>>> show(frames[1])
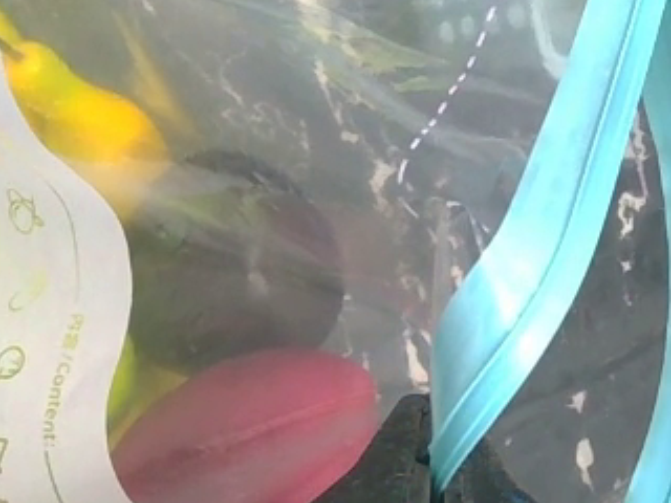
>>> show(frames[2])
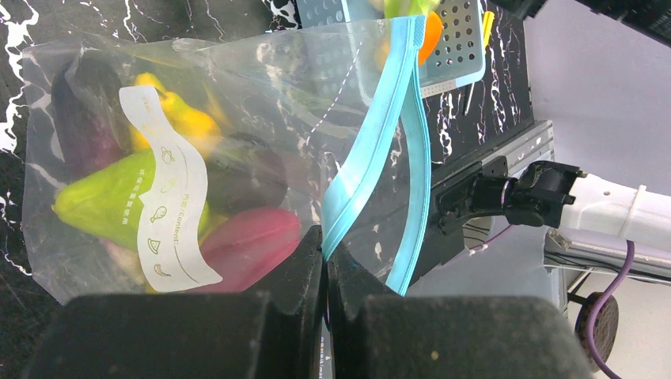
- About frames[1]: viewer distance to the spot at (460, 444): 0.109 m
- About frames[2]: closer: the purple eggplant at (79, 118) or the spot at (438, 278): The purple eggplant at (79, 118)
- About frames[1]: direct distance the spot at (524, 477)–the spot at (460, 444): 0.343 m
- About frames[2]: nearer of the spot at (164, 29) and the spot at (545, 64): The spot at (164, 29)
